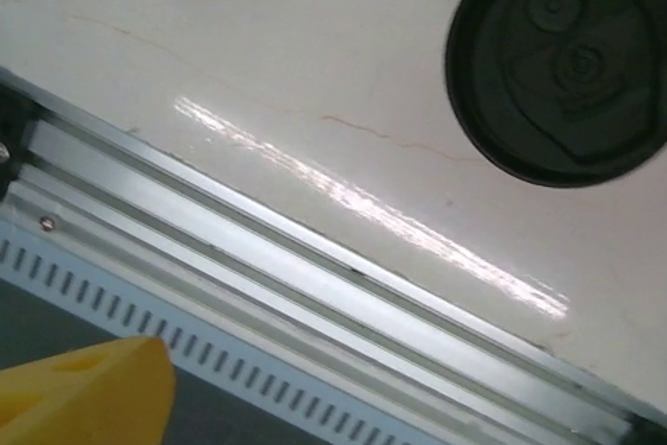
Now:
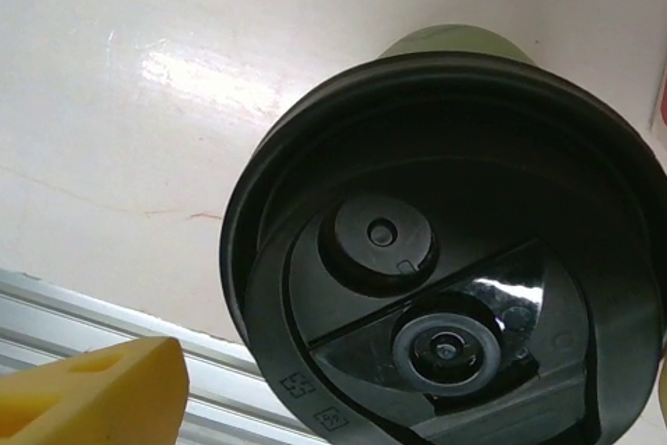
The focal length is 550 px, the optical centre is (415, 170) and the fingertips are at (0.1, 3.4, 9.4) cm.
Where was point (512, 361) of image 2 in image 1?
[612, 74]
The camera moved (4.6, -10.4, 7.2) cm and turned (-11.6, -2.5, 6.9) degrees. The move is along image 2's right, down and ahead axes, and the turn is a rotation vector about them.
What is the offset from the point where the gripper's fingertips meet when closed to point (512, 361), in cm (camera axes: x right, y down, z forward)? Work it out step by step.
In image 1: (612, 74)
Lens distortion: small
Without the rotation = (612, 74) rotated by (11.6, 2.5, -6.9) degrees = (632, -76)
Shift in y = -76 - 361 = -437 px
Pixels from centre = -76 - 170 = -246 px
Depth = (focal length × move down - pixels from centre × move ahead) / shift = (550 × (-10.4) - (-246) × 7.2) / (-437) = (-5720 - (-1771.2)) / (-437) = -3948.8 / (-437) = 9.0 cm
Right of the camera = (x - centre x) × depth / focal length = (512 - 415) × 9.0 / 550 = 1.6 cm
Down from the camera = (y - centre y) × depth / focal length = (361 - 170) × 9.0 / 550 = 3.1 cm
Offset = (right, down, depth) - fingertips = (1.6, 3.1, 9.0) - (0.1, 3.4, 9.4) = (1.5, -0.3, -0.4) cm
Is that point where the fingertips would close? yes
